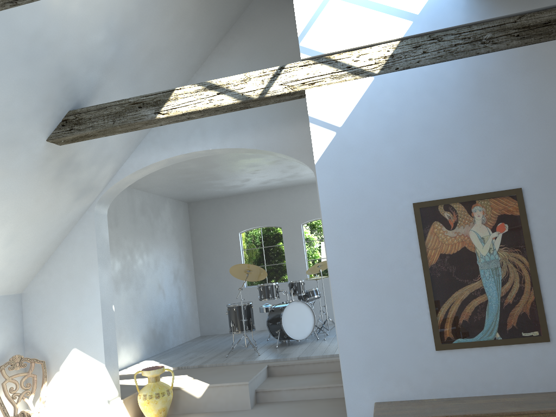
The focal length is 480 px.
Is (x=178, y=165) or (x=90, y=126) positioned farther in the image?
(x=178, y=165)

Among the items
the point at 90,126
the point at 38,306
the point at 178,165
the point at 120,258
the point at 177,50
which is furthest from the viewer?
the point at 120,258

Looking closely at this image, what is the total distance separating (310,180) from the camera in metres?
9.85

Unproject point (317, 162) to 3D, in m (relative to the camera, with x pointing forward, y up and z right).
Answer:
(3.69, 0.36, 0.30)

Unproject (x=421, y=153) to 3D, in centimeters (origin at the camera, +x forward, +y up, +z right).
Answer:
(352, 40, 105)

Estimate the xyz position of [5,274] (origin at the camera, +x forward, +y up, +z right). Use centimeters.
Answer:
(512, -70, -290)

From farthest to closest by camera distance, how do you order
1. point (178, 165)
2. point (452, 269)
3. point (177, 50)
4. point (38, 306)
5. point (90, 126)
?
point (178, 165)
point (38, 306)
point (177, 50)
point (90, 126)
point (452, 269)

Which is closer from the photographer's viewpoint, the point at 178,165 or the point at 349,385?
the point at 349,385

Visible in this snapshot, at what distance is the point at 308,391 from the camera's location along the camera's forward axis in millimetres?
5745

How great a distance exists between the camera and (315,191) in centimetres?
1021

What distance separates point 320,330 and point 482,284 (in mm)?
5220

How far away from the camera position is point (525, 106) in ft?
11.1

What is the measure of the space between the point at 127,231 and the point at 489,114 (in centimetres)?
630

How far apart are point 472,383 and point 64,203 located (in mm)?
4215

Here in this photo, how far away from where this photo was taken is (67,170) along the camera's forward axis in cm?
478

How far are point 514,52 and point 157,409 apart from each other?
4999 millimetres

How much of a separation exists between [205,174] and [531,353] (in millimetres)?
5876

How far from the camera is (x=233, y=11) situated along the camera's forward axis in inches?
204

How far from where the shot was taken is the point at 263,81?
3.87 m

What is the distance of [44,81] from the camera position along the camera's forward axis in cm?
382

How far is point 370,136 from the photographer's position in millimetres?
3616

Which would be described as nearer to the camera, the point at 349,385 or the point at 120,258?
the point at 349,385

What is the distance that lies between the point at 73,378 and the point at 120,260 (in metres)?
2.64
